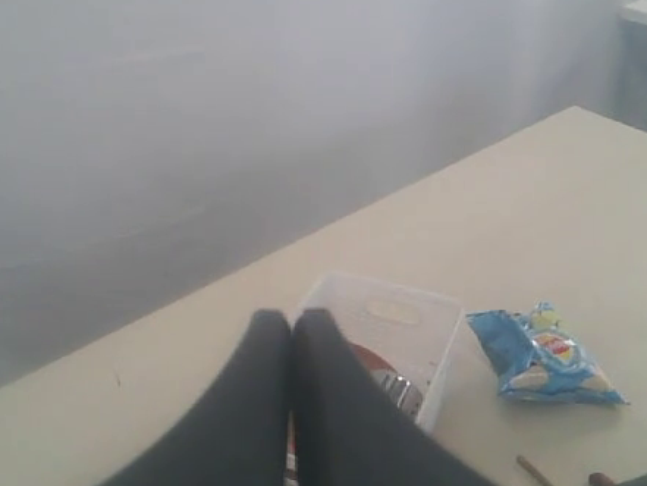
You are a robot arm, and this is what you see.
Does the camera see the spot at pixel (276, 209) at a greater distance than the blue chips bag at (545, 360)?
yes
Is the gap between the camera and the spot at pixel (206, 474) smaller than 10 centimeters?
yes
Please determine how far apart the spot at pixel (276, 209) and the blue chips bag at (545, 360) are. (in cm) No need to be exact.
62 centimeters
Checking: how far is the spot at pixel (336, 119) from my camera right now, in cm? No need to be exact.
117 centimeters
